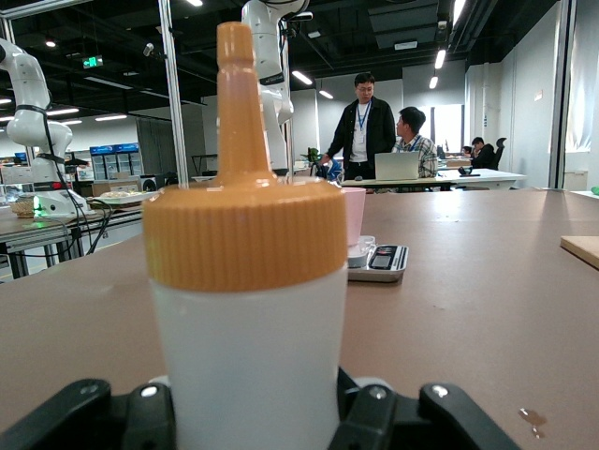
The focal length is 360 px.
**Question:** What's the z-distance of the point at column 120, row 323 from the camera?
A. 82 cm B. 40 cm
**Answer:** B. 40 cm

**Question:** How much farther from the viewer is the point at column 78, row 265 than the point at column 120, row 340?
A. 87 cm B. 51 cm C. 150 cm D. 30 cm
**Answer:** D. 30 cm

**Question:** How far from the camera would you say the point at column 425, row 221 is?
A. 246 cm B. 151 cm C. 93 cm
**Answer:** C. 93 cm

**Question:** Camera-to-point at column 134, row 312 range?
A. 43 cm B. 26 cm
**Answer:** A. 43 cm

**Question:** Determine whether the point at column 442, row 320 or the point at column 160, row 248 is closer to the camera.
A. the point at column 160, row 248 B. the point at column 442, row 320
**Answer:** A. the point at column 160, row 248

